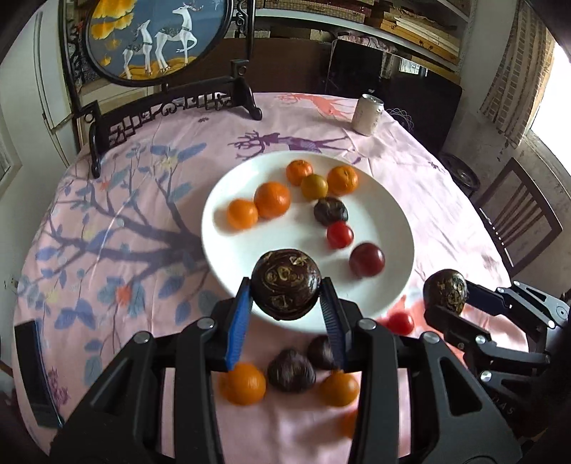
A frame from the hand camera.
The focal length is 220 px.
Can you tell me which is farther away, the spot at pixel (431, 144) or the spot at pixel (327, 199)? spot at pixel (431, 144)
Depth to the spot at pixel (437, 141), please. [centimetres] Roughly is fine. 120
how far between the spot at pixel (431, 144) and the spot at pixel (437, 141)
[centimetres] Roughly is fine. 6
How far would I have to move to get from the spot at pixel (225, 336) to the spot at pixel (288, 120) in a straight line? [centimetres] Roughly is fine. 47
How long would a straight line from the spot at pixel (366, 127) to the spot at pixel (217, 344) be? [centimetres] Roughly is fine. 51
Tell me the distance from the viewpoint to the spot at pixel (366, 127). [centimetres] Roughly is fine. 44
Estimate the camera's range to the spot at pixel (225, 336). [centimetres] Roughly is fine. 7
